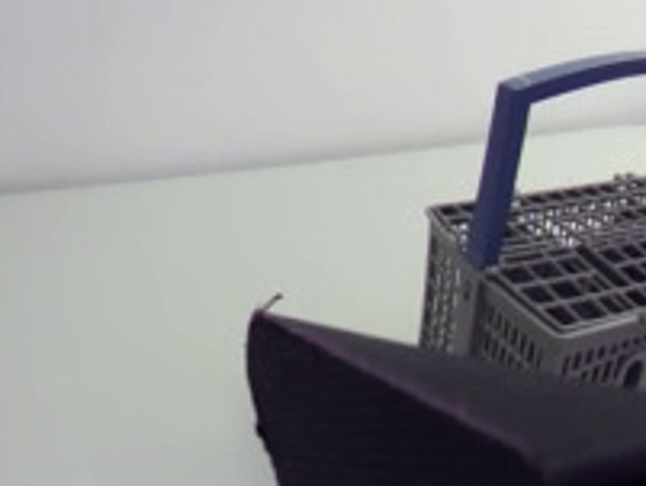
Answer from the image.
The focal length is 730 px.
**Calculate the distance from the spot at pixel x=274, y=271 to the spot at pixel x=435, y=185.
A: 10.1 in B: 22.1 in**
A

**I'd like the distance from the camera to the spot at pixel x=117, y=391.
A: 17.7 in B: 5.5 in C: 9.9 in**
A

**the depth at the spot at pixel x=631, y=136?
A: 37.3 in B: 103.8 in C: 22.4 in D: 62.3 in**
A

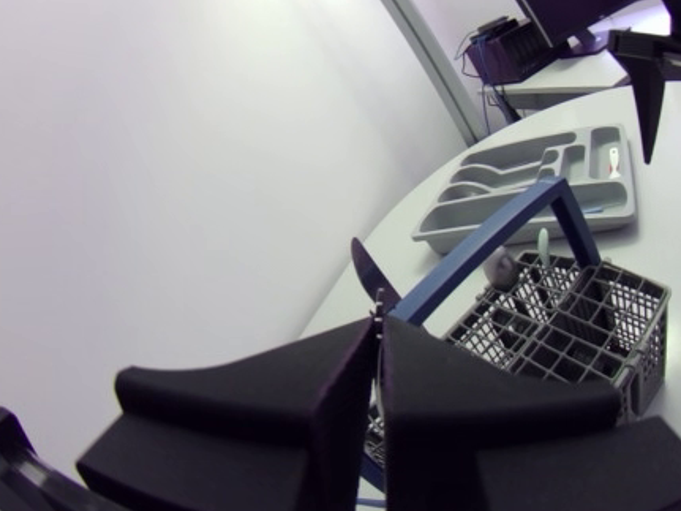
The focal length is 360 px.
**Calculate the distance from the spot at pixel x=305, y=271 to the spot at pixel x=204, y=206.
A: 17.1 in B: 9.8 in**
B

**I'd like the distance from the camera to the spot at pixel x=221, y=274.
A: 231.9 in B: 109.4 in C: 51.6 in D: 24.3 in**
D

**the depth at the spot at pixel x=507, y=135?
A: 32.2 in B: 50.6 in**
A

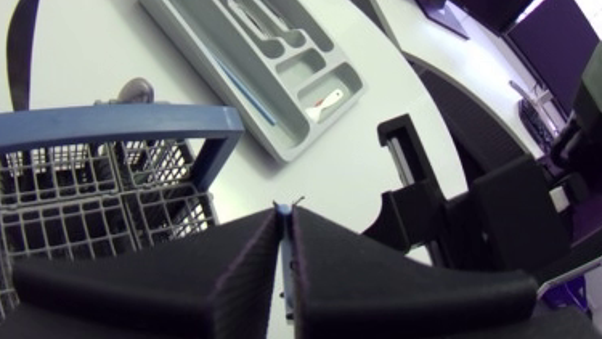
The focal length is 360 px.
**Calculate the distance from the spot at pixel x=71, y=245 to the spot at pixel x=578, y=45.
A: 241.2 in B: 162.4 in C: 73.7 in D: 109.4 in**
C

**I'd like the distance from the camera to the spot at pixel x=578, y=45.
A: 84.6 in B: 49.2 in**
B

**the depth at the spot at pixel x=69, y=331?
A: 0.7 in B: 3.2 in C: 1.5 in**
C

